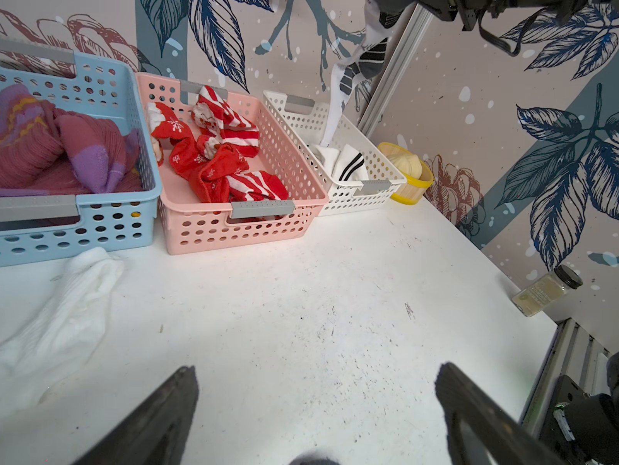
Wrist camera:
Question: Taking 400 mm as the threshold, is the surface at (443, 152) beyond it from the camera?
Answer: yes

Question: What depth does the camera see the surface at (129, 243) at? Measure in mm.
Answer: 289 mm

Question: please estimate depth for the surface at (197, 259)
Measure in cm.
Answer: 32.4 cm

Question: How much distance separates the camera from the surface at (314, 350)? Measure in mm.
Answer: 303 mm

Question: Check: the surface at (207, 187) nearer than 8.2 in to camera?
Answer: no

